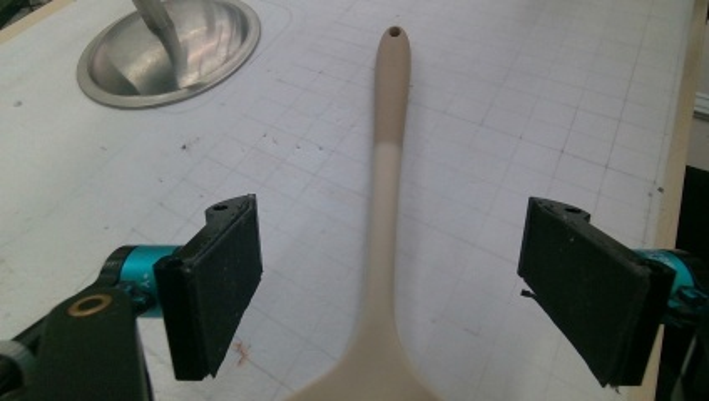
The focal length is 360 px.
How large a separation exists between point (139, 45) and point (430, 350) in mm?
310

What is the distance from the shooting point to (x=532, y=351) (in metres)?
0.153

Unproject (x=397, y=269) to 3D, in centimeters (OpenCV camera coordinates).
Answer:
(2.1, 3.4, 17.7)

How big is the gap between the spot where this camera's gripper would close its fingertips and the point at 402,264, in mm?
70

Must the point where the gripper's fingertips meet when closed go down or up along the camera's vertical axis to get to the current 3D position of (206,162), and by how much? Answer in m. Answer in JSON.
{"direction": "up", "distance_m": 0.031}

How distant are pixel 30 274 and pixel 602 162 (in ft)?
1.042

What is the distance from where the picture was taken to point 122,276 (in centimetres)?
7.4

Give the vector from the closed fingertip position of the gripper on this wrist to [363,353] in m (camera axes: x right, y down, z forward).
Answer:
(-0.006, 0.059, 0.044)

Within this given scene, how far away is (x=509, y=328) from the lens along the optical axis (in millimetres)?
159

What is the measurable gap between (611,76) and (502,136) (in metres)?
0.094

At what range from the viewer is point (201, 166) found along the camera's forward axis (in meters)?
0.224

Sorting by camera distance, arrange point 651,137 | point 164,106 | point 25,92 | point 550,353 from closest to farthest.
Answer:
point 550,353 → point 651,137 → point 164,106 → point 25,92

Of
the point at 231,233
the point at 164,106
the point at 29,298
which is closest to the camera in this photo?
the point at 231,233

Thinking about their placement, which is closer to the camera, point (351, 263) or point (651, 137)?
point (351, 263)

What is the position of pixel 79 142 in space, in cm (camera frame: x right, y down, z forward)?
(-18.7, -3.9, 24.4)

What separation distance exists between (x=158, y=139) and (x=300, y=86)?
0.334 ft

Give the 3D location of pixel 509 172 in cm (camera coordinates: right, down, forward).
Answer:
(8.6, -1.5, 20.2)

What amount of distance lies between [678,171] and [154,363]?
28.1 cm

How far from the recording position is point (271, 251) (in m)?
0.188

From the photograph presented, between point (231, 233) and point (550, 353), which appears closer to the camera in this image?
point (231, 233)

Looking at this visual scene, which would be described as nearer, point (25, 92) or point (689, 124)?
point (689, 124)

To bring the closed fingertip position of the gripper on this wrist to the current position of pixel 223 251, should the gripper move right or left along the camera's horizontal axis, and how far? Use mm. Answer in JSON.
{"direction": "left", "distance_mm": 38}

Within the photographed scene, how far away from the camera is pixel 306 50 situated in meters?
0.278

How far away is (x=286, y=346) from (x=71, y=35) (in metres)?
0.345

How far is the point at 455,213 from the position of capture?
0.628ft

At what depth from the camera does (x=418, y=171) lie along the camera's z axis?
208mm

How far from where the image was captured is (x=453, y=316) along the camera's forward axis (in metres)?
0.163
